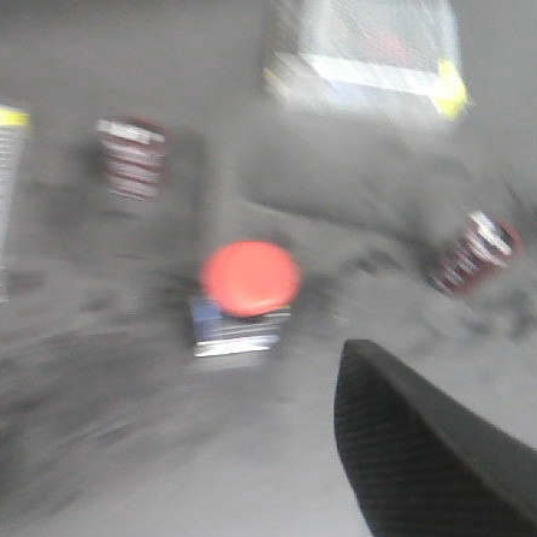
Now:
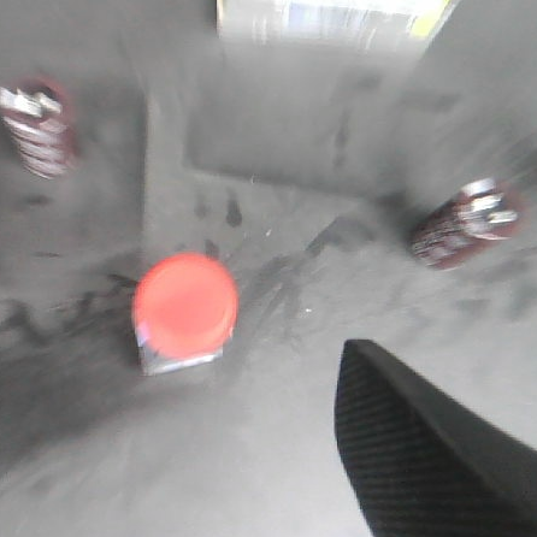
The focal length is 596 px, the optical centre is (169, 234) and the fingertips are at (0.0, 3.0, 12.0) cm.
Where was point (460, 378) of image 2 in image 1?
[468, 385]
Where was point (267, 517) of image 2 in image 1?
[298, 481]
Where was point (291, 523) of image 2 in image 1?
[319, 488]
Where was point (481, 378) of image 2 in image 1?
[486, 386]
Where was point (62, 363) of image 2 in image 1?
[134, 340]
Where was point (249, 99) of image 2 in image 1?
[300, 152]
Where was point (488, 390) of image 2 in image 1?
[492, 397]
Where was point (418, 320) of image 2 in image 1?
[433, 335]
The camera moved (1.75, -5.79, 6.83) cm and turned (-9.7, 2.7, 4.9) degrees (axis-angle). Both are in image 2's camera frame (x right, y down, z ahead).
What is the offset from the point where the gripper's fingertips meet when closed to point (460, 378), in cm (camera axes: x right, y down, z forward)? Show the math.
Same point in image 1: (468, 385)
Lens distortion: small
Without the rotation = (468, 385) rotated by (9.7, -2.7, -4.9) degrees = (434, 256)
Parallax in y = 256 − 378 = -122 px
Pixels from centre = 256 − 234 = 22 px
Depth = (focal length × move down − pixels from centre × move ahead) ÷ parallax = (596 × (-5.79) − 22 × 6.83) ÷ (-122) = (-3450.84 − 150.26) ÷ (-122) = -3601.1 ÷ (-122) = 29.5 cm
Right of the camera ≈ 14.2 cm
Down from the camera ≈ 7.1 cm
From the fingertips = (right, down, depth) − fingertips = (14.2, 7.1, 29.5) − (0.0, 3.0, 12.0) = (14.2, 4.1, 17.5) cm
Would the fingertips close on that exact spot? no
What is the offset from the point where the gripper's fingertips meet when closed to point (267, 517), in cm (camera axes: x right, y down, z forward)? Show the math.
Same point in image 1: (298, 481)
Lens distortion: small
Without the rotation = (298, 481) rotated by (9.7, -2.7, -4.9) degrees = (278, 358)
Parallax in y = 358 − 517 = -159 px
Pixels from centre = 358 − 234 = 124 px
Depth = (focal length × move down − pixels from centre × move ahead) ÷ parallax = (596 × (-5.79) − 124 × 6.83) ÷ (-159) = (-3450.84 − 846.92) ÷ (-159) = -4297.76 ÷ (-159) = 27.0 cm
Right of the camera = (x − centre x) × depth ÷ focal length = (267 − 169) × 27.0 ÷ 596 = 4.4 cm
Down from the camera = (y − centre y) × depth ÷ focal length = (517 − 234) × 27.0 ÷ 596 = 12.8 cm
From the fingertips = (right, down, depth) − fingertips = (4.4, 12.8, 27.0) − (0.0, 3.0, 12.0) = (4.4, 9.8, 15.0) cm
Would the fingertips close on that exact spot? no
